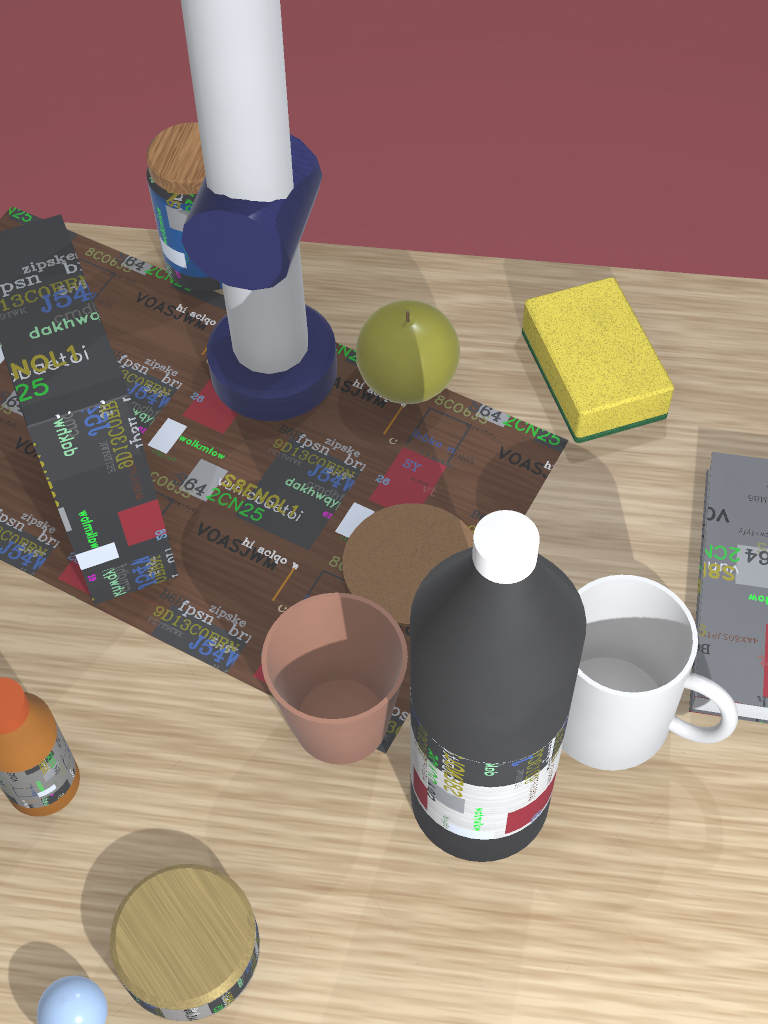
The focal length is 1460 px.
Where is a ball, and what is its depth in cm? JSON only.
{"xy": [72, 1002], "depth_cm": 82.1}
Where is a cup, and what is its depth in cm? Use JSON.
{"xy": [336, 673], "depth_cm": 96.0}
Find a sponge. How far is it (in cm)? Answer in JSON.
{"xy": [596, 360], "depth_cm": 106.3}
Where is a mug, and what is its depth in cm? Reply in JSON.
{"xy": [634, 659], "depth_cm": 96.3}
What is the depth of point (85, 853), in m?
0.909
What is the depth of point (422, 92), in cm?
219.0
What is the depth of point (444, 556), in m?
1.015
